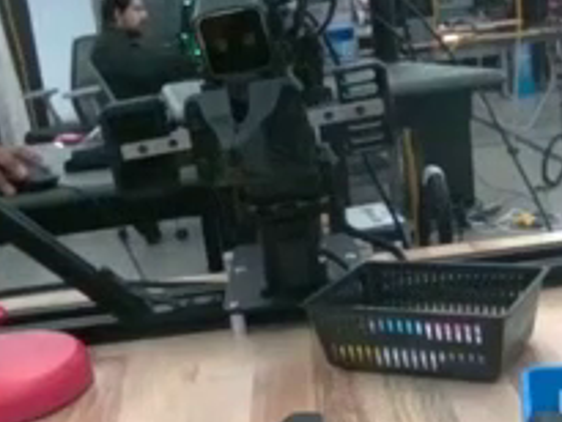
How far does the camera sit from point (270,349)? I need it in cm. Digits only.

69

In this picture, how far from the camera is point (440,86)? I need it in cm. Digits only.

125

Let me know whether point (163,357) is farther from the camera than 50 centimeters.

yes

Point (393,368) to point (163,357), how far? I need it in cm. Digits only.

20

